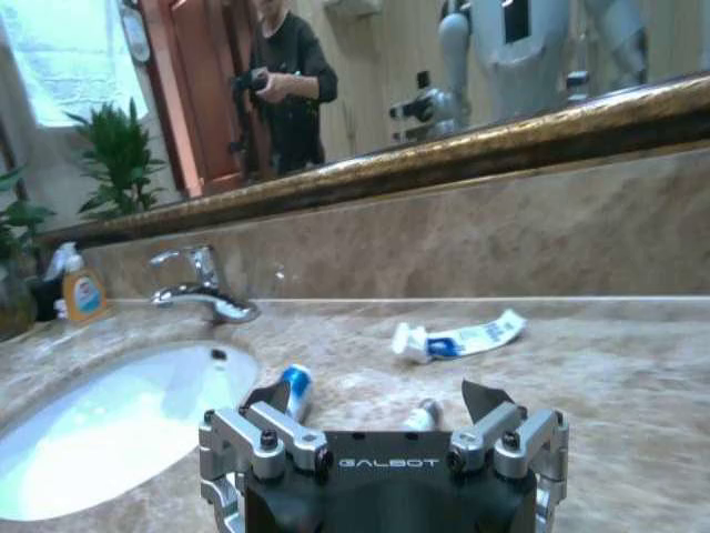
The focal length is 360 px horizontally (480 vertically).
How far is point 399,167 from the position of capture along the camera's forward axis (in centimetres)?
52.2

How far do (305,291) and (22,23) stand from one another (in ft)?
4.775

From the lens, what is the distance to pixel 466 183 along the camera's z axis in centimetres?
49.4

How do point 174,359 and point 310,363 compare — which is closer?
point 310,363

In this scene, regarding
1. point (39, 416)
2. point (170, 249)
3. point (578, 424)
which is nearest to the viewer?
point (578, 424)

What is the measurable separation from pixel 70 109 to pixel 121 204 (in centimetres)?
48.4

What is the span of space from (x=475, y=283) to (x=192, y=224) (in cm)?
61.1

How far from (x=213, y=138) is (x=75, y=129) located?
1.095 meters

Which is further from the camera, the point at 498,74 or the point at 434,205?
the point at 498,74

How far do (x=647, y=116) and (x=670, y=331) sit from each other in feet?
0.554

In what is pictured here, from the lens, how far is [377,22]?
2858 millimetres

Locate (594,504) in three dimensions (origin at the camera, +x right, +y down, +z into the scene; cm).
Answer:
(15.7, 11.4, 23.8)

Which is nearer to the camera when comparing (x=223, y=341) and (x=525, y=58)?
(x=223, y=341)

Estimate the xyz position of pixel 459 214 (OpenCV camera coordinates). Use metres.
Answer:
(0.144, -0.063, 0.508)

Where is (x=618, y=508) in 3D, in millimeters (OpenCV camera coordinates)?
(170, 113, 233)

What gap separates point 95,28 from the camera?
1483 millimetres

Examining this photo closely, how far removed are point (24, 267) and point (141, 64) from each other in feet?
2.890

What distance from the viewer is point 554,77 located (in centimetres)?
111.0

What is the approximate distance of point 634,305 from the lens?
41.3 cm

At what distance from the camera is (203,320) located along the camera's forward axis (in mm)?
731

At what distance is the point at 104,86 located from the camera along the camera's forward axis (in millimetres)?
1508

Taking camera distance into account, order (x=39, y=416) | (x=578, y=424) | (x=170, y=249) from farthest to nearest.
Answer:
1. (x=170, y=249)
2. (x=39, y=416)
3. (x=578, y=424)

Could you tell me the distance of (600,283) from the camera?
44.1 centimetres
